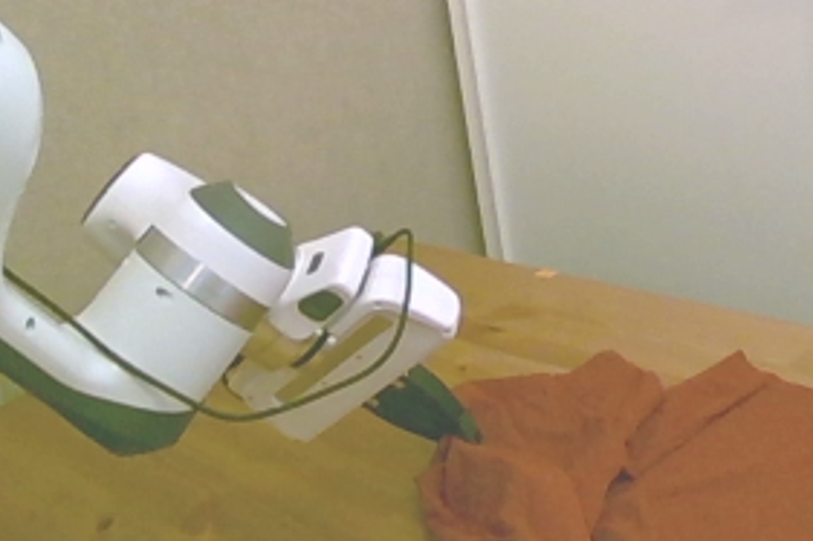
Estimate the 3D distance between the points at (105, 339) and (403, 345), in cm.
22.4
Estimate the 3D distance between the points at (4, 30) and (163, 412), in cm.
26.5
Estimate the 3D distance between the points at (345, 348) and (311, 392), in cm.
5.7
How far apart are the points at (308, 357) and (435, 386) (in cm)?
10.9
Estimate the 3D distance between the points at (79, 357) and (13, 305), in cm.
6.1
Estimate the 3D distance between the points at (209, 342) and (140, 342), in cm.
4.1
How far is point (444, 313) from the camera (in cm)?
83.0
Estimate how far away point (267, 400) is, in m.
0.897
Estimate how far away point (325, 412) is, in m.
0.898
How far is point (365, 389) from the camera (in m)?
0.878
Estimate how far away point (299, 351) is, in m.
0.843
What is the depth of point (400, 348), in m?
0.849
